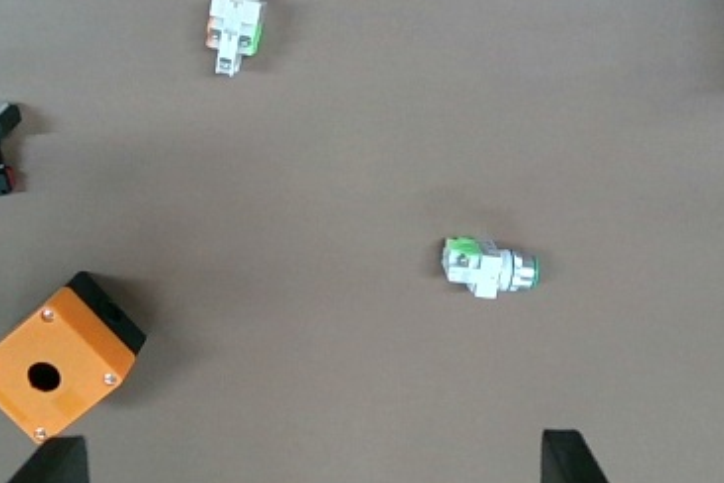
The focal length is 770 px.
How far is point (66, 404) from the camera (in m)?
0.499
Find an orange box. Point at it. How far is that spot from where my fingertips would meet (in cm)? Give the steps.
Where the fingertips would meet: pixel (320, 451), depth ~ 16.4 cm
Orange box: pixel (74, 349), depth ~ 49.0 cm
Forward = object depth - fingertip depth = 49.0 - 16.4 = 32.6 cm
Right of the fingertips ~ -17.8 cm
Down from the fingertips ~ 5.8 cm
Total distance = sqrt(forward**2 + right**2 + down**2) = sqrt(32.6**2 + (-17.8)**2 + 5.8**2) = 37.6 cm
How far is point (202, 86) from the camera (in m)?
0.516
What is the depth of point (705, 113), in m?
0.526
